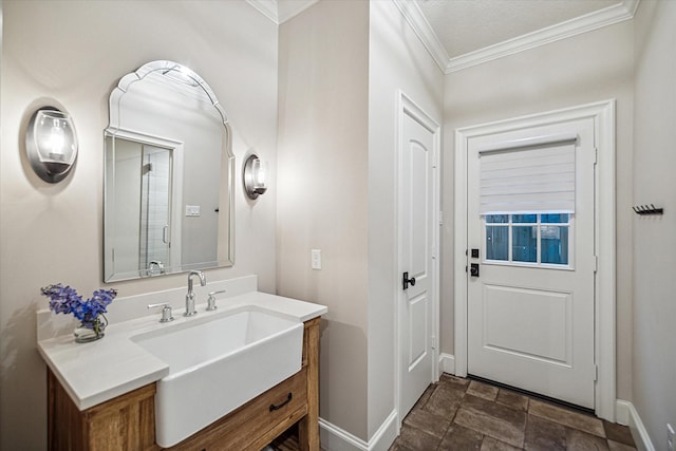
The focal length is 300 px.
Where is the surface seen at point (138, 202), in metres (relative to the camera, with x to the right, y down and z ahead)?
(-0.94, -0.11, 1.40)

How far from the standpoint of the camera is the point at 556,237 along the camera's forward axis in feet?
7.46

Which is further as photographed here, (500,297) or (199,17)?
(500,297)

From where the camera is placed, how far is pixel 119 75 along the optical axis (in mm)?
1337

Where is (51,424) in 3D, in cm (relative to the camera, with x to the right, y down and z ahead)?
(-108, 75, 111)

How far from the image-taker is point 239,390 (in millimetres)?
1101

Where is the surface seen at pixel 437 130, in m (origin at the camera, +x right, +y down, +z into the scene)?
(0.87, -0.82, 2.56)

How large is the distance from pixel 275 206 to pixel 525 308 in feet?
6.99

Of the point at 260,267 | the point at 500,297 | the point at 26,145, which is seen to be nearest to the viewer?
the point at 26,145

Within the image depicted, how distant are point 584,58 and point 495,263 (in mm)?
1647

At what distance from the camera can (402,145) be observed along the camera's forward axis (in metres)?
1.98

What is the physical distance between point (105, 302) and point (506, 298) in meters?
2.65

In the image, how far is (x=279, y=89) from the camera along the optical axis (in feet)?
6.86

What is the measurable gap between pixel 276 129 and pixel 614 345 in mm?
2795

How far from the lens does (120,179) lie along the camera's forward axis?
1333 millimetres

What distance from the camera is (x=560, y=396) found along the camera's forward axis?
2.24m

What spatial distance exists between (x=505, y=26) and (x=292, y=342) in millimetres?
2650

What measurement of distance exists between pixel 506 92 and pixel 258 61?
198 cm

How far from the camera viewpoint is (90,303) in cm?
107

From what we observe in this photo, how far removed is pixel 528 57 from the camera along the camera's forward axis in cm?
235

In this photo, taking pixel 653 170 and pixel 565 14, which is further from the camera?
pixel 565 14

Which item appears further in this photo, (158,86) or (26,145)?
(158,86)

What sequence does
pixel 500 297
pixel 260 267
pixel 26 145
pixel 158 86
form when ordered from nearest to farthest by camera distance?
pixel 26 145, pixel 158 86, pixel 260 267, pixel 500 297
